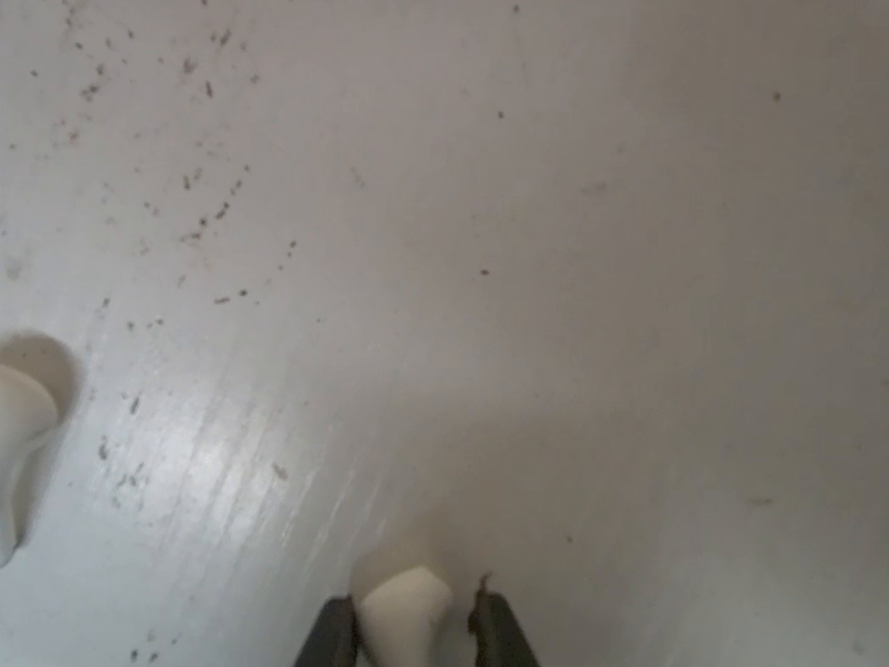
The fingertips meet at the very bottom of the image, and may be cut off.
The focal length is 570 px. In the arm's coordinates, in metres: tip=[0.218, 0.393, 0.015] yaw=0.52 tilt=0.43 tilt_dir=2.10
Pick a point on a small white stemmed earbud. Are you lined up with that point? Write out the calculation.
Small white stemmed earbud: at (412, 656)
Going straight down, the gripper lands at: (407, 626)
Error right in the picture ≈ 0.001 m
Error up in the picture ≈ -0.005 m
Picture right, in the arm's axes = (cos(yaw), sin(yaw)) = (cos(0.52), sin(0.52)) = (0.868, 0.497)
Picture up, in the arm's axes = (-sin(yaw), cos(yaw)) = (-0.497, 0.868)
Move = error right * picture right + error up * picture up = 0.001 * (0.868, 0.497) + (-0.005) * (-0.497, 0.868) = (0.003, -0.004) m
New position = tip + move = (0.218, 0.393) + (0.003, -0.004) = (0.221, 0.389) m
Distance to move = sqrt(0.003^2 + (-0.004)^2) = 0.005 m
Lined up (within 0.02 m)? 0.005 < 0.02, so yes
